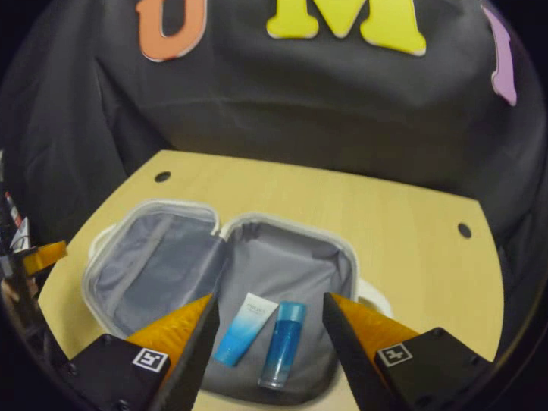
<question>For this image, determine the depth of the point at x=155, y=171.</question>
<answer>Approximately 0.663 m</answer>
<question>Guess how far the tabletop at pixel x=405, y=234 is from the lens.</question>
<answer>Approximately 0.468 m</answer>
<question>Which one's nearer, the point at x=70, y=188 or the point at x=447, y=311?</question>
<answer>The point at x=447, y=311</answer>
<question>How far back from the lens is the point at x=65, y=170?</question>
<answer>Approximately 0.614 m</answer>
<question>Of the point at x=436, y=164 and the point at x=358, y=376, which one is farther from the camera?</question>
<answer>The point at x=436, y=164</answer>
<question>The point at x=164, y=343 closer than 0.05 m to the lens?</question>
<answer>No</answer>
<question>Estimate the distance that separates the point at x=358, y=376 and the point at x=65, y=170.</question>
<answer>Approximately 0.942 m</answer>
